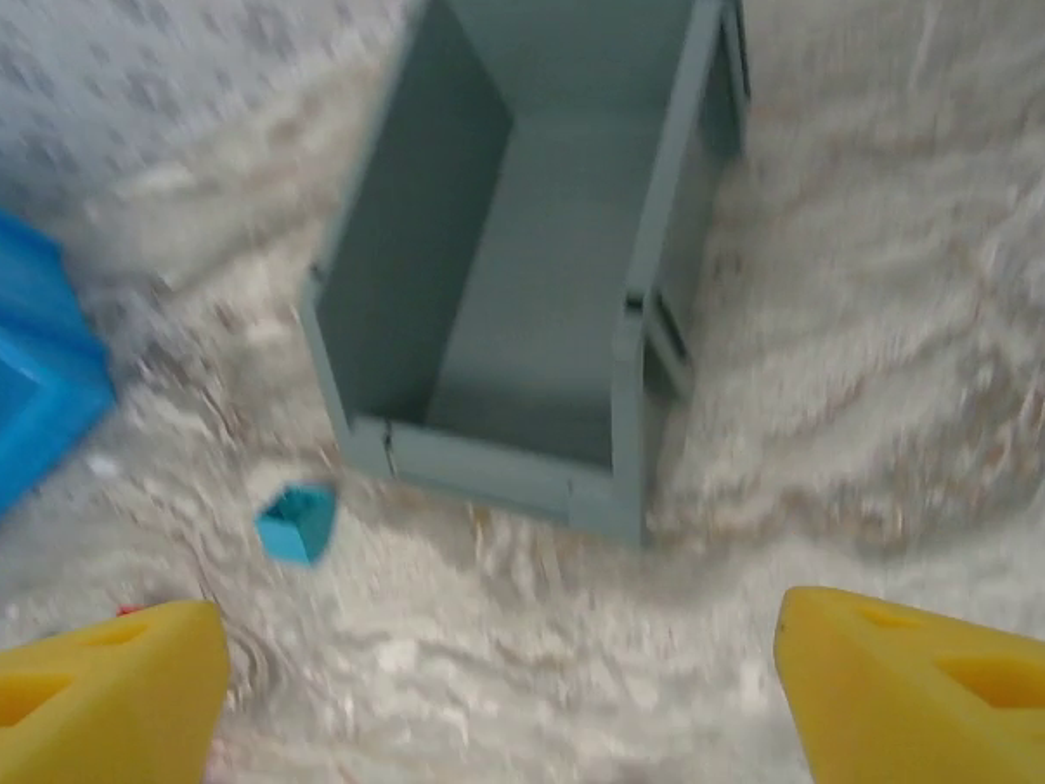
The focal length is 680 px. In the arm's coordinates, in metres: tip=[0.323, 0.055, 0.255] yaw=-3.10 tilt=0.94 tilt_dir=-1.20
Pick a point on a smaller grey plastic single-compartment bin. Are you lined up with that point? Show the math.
Smaller grey plastic single-compartment bin: at (543, 297)
Where the gripper would land if lowered vertically: (718, 655)
Error right in the image ~ -0.065 m
Error up in the image ~ 0.186 m
Image right, in the arm's axes = (cos(yaw), sin(yaw)) = (cos(-3.10), sin(-3.10)) = (-0.999, -0.042)
Image up, in the arm's axes = (-sin(yaw), cos(yaw)) = (0.042, -0.999)
Move = error right * image right + error up * image up = -0.065 * (-0.999, -0.042) + 0.186 * (0.042, -0.999) = (0.073, -0.183) m
Goal = tip + move = (0.323, 0.055) + (0.073, -0.183) = (0.396, -0.128) m
Distance to move = sqrt(0.073**2 + (-0.183)**2) = 0.197 m
Lined up (within 0.02 m)? 0.197 >= 0.02, so no
